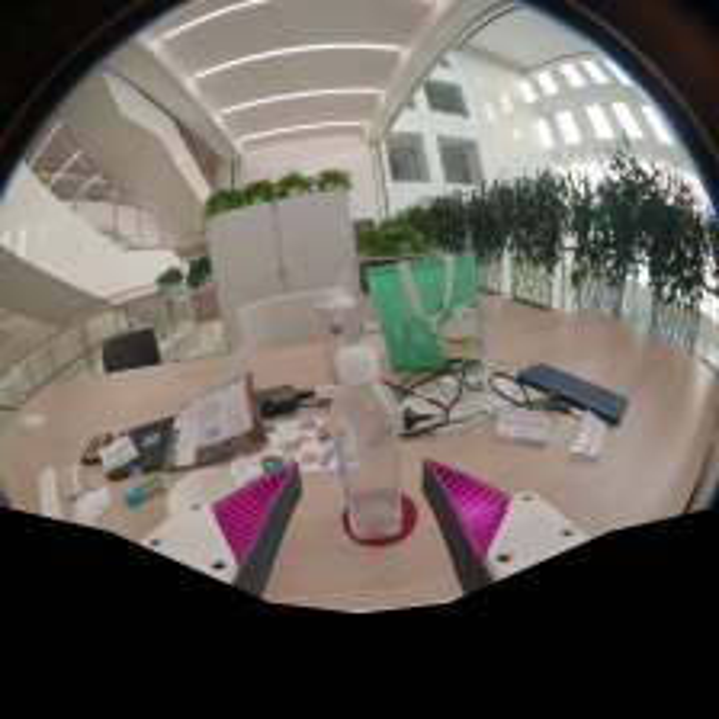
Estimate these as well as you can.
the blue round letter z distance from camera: blue round letter not visible
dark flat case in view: yes
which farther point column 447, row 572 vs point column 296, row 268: point column 296, row 268
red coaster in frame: yes
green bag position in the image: column 422, row 312
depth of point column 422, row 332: 63.5 centimeters
